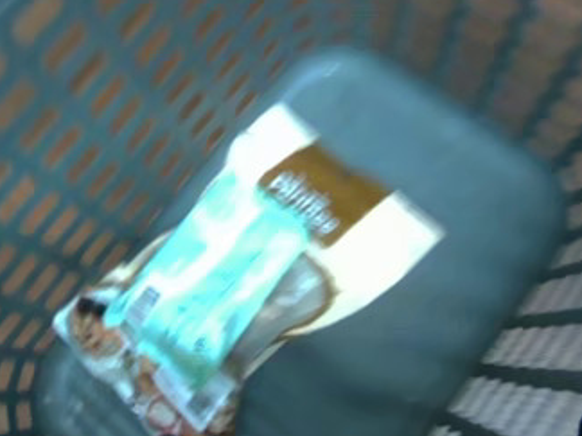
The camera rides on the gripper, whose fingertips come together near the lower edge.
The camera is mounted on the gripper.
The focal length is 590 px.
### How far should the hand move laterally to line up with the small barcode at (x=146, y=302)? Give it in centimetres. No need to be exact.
Left 7 centimetres

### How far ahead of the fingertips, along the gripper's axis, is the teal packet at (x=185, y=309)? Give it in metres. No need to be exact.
0.22 metres

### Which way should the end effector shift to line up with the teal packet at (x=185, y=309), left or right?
Left

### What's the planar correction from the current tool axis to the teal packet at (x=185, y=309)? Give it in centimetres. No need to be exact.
Left 5 centimetres, down 13 centimetres

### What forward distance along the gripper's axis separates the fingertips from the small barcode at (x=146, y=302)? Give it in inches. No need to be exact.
9 inches

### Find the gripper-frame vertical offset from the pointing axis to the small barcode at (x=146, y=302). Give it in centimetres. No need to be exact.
Down 13 centimetres

